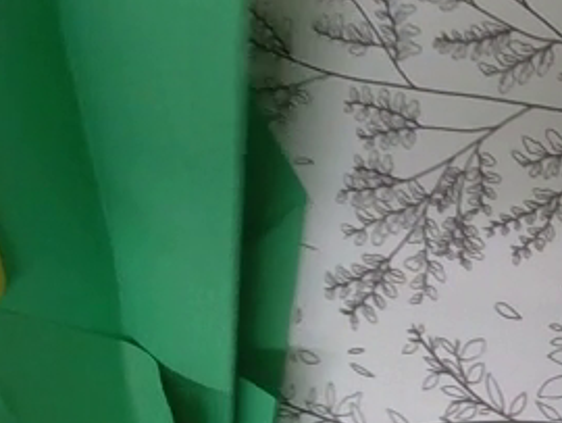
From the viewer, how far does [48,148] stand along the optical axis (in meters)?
0.20

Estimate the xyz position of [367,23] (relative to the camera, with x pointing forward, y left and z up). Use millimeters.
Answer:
(179, -19, 42)

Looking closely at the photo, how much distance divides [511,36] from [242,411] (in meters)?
0.10

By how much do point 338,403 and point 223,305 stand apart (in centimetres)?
3.5

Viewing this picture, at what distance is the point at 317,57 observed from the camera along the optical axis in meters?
0.19

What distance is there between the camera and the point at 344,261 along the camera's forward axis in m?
0.18

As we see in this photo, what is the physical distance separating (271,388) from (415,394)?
0.119ft

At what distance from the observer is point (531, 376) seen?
161mm

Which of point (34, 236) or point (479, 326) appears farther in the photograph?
point (34, 236)

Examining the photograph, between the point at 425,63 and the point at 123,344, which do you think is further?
the point at 123,344

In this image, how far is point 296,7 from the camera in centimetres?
19.0

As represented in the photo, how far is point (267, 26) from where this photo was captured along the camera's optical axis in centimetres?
19.5

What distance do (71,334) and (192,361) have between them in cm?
3.1

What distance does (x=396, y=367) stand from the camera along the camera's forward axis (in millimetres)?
179

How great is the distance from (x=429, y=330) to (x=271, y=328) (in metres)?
0.04

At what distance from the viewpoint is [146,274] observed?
19.6cm

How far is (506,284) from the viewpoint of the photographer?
6.42 inches

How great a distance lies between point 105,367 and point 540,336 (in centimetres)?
10.3

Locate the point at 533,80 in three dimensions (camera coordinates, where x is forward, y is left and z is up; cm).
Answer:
(15.7, -5.1, 2.6)

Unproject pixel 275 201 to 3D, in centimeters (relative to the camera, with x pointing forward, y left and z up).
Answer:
(19.2, 0.1, 0.3)

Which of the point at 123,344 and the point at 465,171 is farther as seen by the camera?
the point at 123,344
